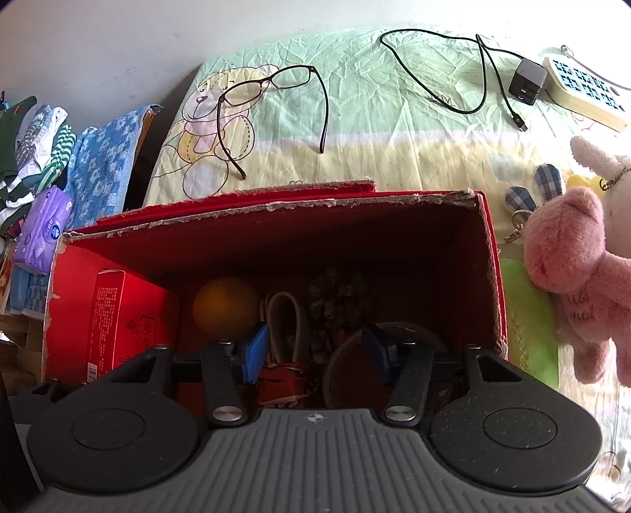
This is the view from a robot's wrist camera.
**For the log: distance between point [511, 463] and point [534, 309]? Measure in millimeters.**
154 mm

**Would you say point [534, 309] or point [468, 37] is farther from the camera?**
point [468, 37]

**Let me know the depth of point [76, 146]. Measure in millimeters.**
470 mm

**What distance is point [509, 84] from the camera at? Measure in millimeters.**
300 mm

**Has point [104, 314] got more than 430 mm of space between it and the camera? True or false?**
false

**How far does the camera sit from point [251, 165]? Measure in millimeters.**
321 mm

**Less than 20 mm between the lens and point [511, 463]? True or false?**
false

